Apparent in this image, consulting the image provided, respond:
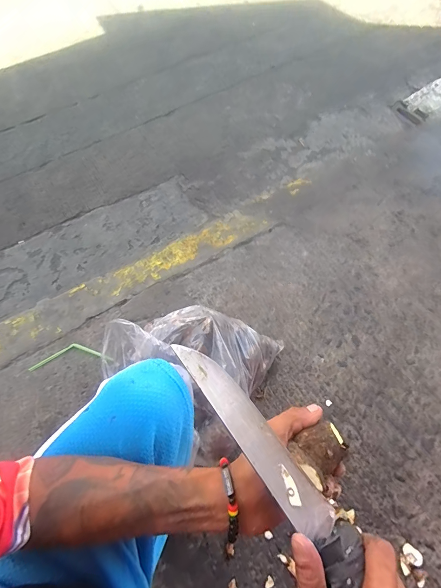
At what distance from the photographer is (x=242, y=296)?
90.0 centimetres

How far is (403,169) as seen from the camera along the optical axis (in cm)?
112.6

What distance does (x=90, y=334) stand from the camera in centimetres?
87.9

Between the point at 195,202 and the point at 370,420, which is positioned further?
the point at 195,202

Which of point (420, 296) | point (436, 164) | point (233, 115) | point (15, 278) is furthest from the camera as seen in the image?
point (233, 115)

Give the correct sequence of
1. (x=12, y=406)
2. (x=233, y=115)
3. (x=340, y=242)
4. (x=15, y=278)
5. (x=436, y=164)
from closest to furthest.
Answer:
(x=12, y=406) < (x=340, y=242) < (x=436, y=164) < (x=15, y=278) < (x=233, y=115)

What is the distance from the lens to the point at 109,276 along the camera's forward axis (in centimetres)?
97.4

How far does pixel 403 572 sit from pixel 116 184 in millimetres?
1589

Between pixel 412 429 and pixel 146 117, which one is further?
pixel 146 117

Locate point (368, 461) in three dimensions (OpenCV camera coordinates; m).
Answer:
(0.309, 0.350, 0.695)

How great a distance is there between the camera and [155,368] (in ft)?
1.238

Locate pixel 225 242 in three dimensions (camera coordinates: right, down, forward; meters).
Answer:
(0.014, -0.168, 1.010)

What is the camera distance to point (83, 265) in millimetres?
1290

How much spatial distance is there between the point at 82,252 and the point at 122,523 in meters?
1.207

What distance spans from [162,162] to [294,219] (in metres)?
0.814

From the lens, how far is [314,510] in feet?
0.880

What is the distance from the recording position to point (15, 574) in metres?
0.326

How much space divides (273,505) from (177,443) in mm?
124

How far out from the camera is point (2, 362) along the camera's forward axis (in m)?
0.847

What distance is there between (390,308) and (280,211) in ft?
1.466

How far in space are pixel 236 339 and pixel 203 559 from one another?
1.364 ft

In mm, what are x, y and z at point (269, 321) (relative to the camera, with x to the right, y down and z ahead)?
(130, 71, 857)

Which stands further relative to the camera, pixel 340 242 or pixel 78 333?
pixel 340 242
